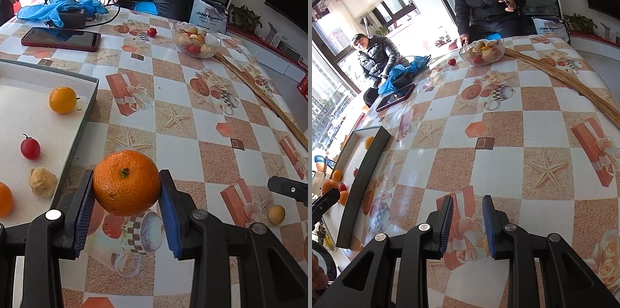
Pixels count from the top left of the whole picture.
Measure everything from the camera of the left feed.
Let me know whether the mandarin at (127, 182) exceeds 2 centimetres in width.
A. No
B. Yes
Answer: B
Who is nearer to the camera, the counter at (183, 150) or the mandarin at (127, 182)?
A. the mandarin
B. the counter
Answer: A
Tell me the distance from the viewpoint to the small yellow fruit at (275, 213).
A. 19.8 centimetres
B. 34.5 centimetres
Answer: A
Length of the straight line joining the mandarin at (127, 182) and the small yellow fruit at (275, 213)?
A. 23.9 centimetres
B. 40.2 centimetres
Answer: A
